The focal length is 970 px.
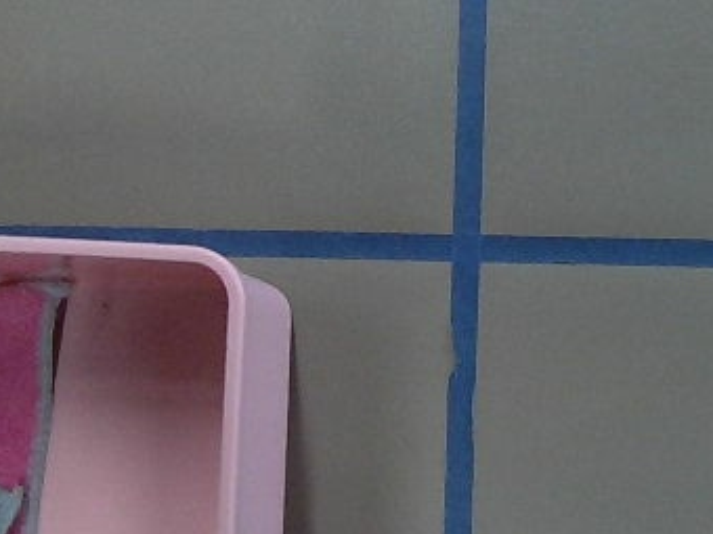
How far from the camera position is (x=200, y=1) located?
372 mm

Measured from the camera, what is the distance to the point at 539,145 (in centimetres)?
35.2

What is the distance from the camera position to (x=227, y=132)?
0.37 meters

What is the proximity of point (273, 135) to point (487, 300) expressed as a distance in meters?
0.10

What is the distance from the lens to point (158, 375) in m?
0.37

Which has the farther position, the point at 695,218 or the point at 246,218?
the point at 246,218

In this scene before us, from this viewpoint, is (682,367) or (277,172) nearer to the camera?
(682,367)

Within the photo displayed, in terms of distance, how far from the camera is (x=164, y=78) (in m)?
0.37

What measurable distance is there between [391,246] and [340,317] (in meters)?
0.03

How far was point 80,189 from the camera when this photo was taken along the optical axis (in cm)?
37.7

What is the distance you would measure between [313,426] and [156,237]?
0.301 feet

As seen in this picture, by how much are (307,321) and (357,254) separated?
0.101ft

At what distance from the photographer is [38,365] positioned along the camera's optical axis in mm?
371

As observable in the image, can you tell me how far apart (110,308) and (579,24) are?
20.4cm

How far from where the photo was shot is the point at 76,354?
37.4 cm

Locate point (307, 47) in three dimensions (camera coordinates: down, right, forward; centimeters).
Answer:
(-8.3, -1.8, 36.5)

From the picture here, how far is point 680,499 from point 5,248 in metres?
0.24

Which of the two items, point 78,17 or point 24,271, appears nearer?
point 24,271

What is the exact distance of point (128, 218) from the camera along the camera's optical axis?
1.226ft

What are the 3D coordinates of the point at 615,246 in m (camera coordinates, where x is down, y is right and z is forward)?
(-0.008, 0.095, 0.347)

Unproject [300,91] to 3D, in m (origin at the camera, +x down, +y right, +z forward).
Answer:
(-0.066, -0.021, 0.365)
